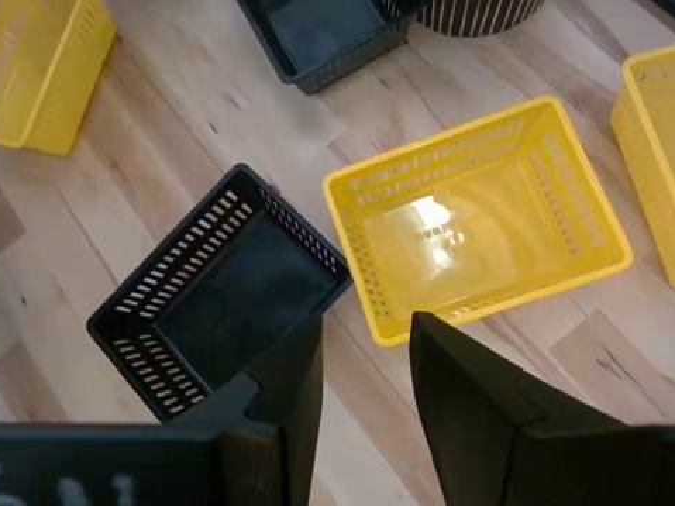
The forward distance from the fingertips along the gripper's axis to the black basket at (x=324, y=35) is 31.6 cm.
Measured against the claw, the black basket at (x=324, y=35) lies left.
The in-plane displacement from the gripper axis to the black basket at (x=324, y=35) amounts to 1.3 cm to the left and 9.3 cm up.
